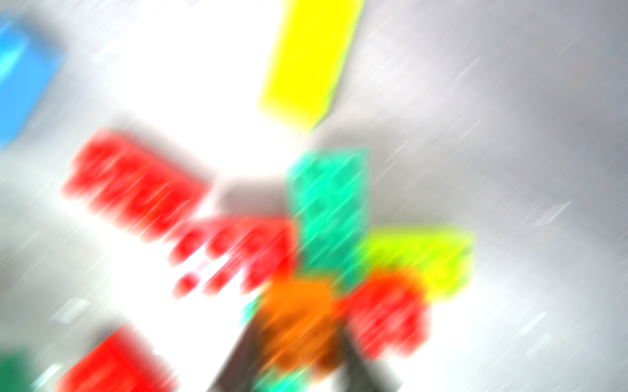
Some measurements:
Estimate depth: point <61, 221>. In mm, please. Estimated at 152 millimetres.
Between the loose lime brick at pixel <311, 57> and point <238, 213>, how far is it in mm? Straight line: 95 millimetres.
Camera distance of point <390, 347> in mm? Its depth is about 115 millimetres.
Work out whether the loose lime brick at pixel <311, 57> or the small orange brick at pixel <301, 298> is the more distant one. I think the loose lime brick.
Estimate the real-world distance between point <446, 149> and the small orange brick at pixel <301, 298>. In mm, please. It's about 121 millimetres.
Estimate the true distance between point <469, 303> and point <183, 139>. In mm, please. 215 millimetres
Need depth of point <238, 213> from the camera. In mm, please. Depth: 146 millimetres.
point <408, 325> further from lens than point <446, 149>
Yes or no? No
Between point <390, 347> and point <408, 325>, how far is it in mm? Approximately 14 millimetres.
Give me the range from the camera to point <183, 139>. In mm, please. Roughly 140 millimetres.
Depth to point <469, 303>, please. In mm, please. I'd say 149 millimetres.
